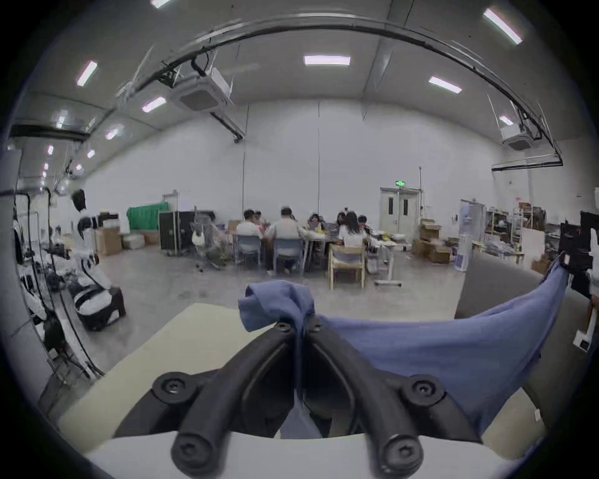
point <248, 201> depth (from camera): 5.89 m
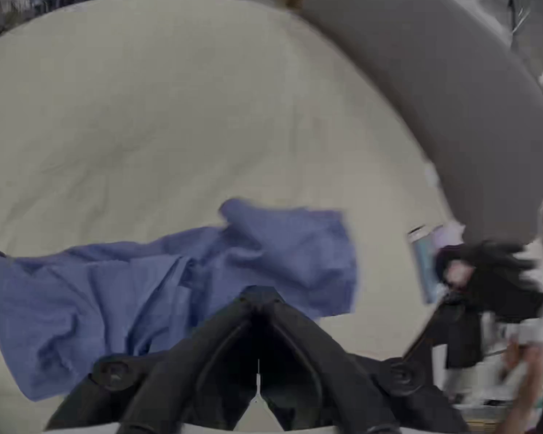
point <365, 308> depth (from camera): 0.27 m
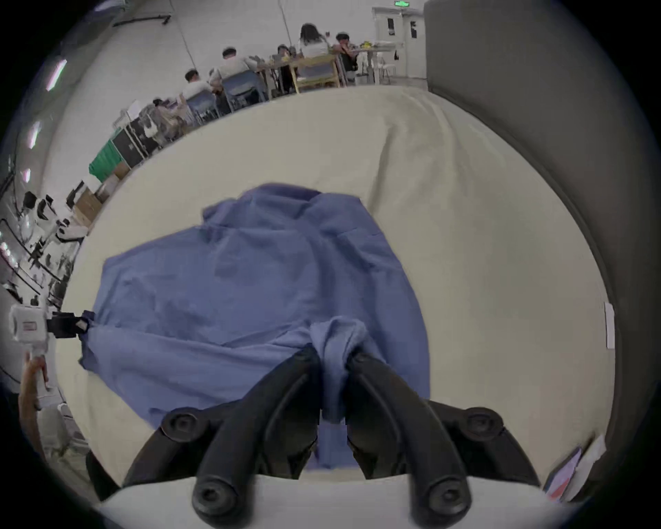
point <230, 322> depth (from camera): 0.20 m
